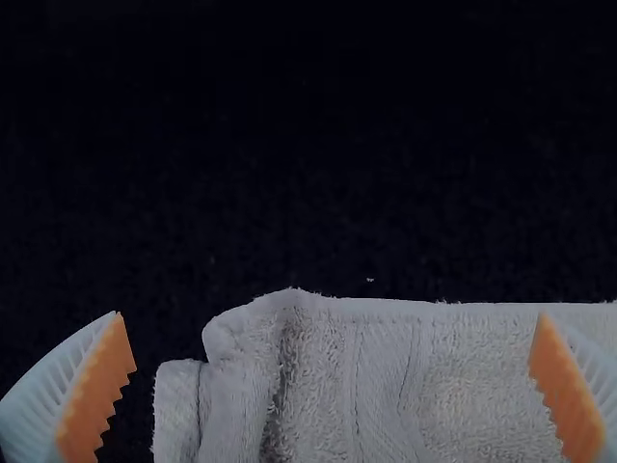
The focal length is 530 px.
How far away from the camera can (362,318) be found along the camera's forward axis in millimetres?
159

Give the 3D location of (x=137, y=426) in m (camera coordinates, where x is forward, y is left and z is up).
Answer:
(0.161, 0.069, -0.064)

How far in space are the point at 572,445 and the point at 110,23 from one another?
12.36 inches

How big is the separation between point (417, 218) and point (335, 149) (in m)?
0.05

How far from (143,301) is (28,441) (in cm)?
11.3

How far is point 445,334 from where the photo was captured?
0.16 metres

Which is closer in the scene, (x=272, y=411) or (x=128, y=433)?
(x=272, y=411)

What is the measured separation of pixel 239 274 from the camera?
19.0 cm

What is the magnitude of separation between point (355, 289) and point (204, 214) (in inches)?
2.61

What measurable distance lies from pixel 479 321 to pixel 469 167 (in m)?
0.08

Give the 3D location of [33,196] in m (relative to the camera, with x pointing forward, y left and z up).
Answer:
(0.210, 0.142, 0.021)

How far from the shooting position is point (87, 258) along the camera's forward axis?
19.4 cm

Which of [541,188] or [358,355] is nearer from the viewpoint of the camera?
[358,355]

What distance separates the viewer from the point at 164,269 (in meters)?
0.19

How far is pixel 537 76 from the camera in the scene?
24.1 centimetres

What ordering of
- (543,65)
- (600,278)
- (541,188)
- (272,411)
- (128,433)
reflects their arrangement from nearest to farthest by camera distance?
(272,411), (128,433), (600,278), (541,188), (543,65)

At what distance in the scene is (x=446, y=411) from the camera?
0.15 meters

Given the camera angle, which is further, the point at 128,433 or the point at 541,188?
the point at 541,188

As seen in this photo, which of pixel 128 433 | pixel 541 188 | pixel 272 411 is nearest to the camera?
pixel 272 411

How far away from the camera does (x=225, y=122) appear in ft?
0.74

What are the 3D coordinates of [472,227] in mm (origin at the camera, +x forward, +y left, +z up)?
(198, -52, 5)

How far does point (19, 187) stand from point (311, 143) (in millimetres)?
145

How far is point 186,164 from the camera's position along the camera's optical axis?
21.5 centimetres
